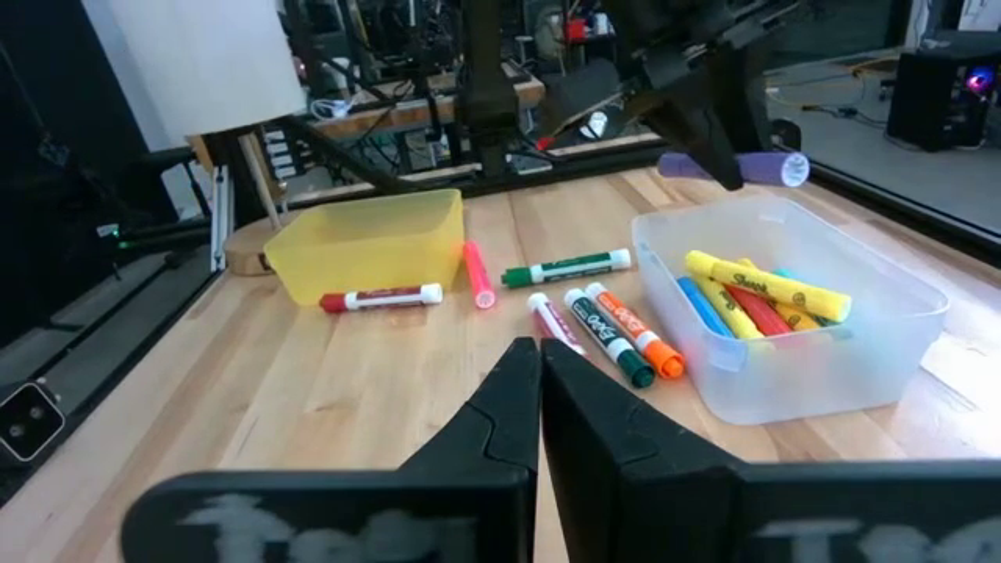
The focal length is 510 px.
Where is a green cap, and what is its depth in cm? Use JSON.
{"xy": [637, 369], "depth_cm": 32.8}
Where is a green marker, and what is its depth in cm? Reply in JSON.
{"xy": [591, 265], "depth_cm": 47.7}
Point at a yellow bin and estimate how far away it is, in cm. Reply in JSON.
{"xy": [377, 243], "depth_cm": 47.5}
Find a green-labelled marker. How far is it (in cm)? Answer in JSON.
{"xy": [602, 330], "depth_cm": 36.9}
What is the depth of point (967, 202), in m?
2.254
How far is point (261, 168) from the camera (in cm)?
66.4
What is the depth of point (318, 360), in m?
0.427
